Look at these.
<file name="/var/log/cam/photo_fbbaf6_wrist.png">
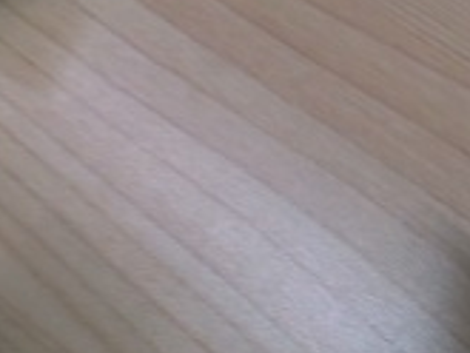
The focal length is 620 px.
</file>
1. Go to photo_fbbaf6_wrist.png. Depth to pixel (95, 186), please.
11.2 cm
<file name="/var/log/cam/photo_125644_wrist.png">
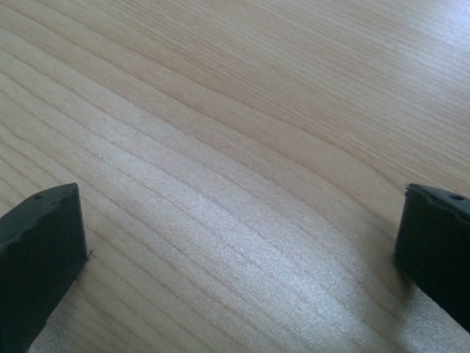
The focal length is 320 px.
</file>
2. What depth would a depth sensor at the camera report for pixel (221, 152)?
11.3 cm
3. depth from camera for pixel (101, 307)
8.8 cm
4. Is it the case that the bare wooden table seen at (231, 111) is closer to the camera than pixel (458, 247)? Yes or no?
No
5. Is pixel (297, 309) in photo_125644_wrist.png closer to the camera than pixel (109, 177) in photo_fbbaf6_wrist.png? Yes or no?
Yes
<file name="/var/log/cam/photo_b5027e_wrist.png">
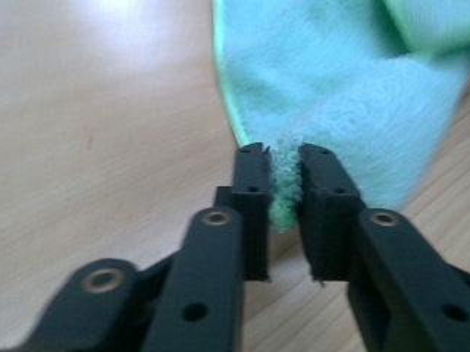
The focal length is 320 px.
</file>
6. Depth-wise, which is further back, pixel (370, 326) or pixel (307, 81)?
Pixel (307, 81)
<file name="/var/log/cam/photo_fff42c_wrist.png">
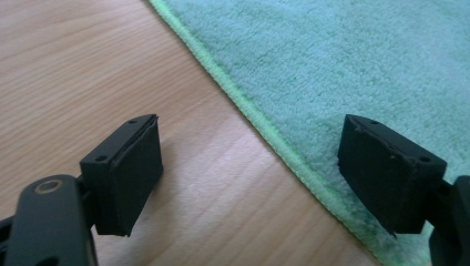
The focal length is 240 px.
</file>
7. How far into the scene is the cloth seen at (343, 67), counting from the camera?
12.8 cm
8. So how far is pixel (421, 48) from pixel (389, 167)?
11.0 cm
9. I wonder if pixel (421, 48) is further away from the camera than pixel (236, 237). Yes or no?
Yes
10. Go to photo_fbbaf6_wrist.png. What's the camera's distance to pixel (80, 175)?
11.3 cm
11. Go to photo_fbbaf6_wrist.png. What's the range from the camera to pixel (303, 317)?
10.6 cm
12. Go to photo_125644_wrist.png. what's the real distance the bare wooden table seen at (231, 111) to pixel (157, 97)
2.9 cm
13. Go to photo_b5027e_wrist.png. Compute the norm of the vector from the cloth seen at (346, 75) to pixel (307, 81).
2.8 cm
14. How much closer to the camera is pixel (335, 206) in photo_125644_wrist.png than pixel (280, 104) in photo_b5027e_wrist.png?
7.3 cm
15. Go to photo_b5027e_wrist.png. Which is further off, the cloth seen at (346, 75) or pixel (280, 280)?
The cloth seen at (346, 75)
